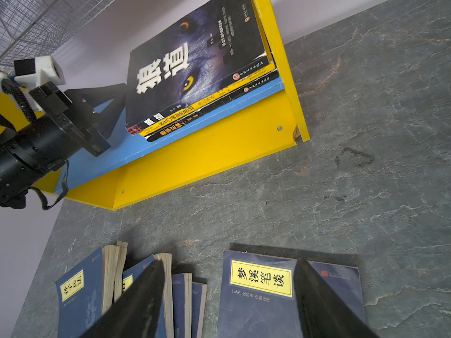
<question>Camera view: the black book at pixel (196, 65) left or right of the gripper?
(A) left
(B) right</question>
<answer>A</answer>
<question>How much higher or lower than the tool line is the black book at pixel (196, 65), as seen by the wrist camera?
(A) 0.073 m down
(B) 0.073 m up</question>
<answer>B</answer>
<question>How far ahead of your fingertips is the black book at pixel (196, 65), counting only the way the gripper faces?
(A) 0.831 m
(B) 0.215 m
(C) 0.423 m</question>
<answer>B</answer>
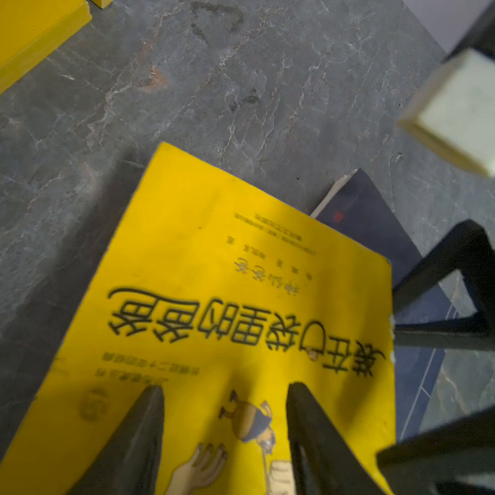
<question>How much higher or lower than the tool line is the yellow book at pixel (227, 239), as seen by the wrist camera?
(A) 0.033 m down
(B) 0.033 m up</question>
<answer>B</answer>
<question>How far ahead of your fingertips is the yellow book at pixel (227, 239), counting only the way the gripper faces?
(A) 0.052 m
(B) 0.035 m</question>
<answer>A</answer>
